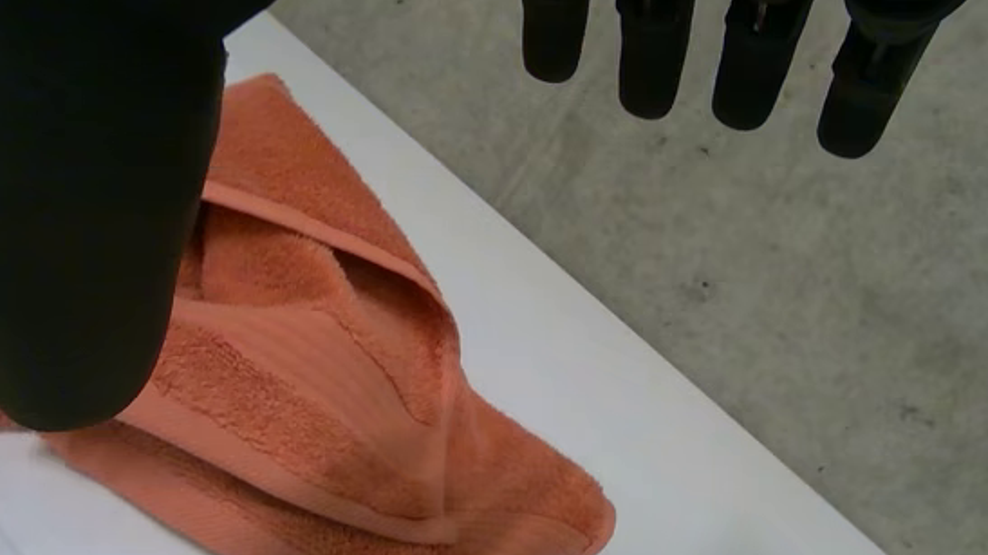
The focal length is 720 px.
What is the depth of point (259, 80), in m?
0.367
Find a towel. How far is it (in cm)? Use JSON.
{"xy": [307, 432], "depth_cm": 25.7}
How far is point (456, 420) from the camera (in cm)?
32.2
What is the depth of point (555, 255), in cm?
70.6
